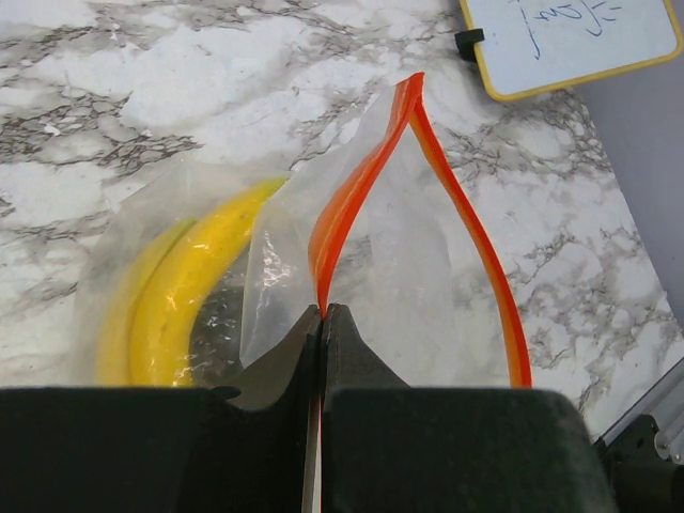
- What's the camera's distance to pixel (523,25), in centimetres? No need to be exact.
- 46 centimetres.
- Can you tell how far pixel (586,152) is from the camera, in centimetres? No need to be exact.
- 57 centimetres.
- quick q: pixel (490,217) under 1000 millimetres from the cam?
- Yes.
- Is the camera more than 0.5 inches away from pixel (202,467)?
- Yes.
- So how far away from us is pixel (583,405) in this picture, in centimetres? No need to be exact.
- 44 centimetres.
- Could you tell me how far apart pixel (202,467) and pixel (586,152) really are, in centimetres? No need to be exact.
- 65 centimetres.
